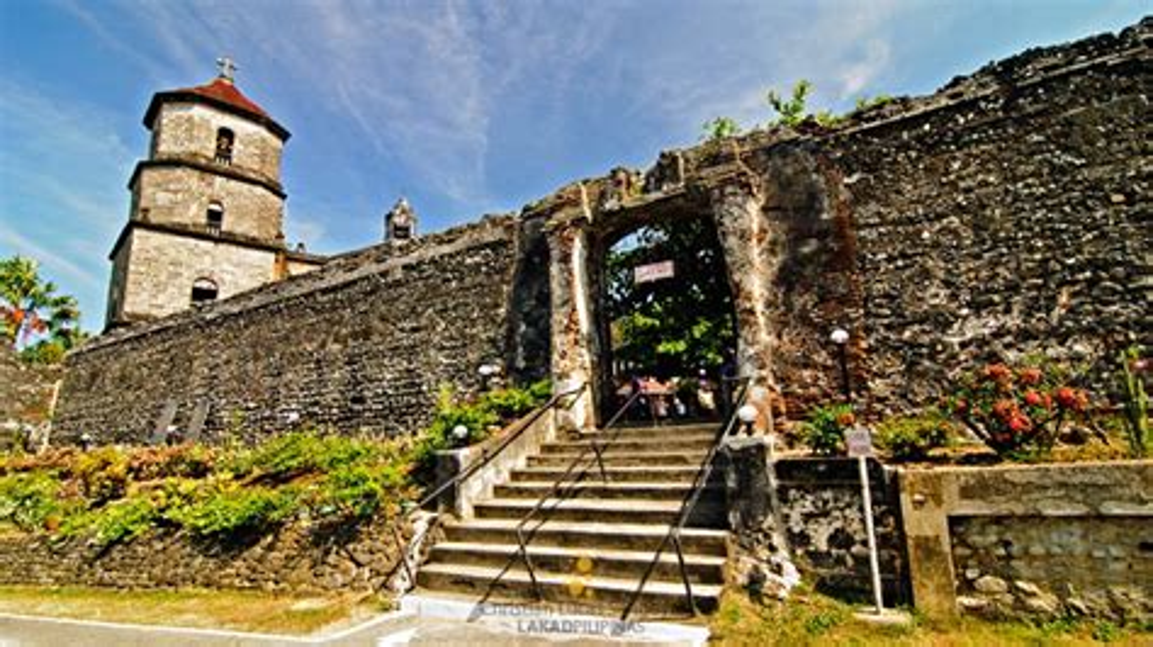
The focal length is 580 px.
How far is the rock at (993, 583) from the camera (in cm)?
443.9
